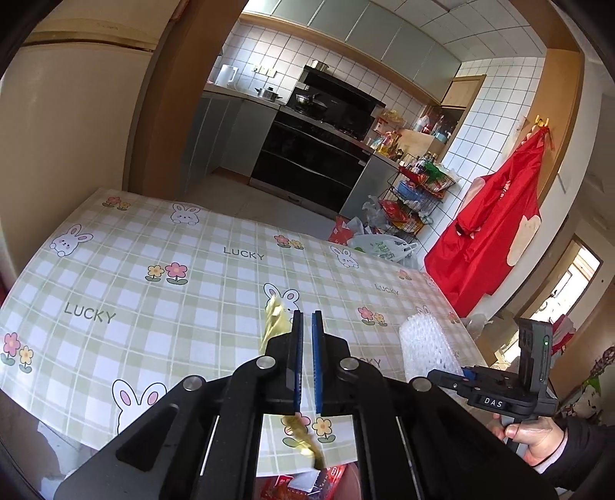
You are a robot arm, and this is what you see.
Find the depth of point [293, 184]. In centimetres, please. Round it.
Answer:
212cm.
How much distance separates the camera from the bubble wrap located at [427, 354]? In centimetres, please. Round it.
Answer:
Its depth is about 24cm.
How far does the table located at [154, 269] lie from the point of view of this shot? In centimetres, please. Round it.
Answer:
That's 36cm.
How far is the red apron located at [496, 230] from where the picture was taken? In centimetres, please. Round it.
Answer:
It's about 76cm away.
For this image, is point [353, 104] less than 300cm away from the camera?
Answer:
Yes.
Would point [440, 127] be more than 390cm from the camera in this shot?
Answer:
No.
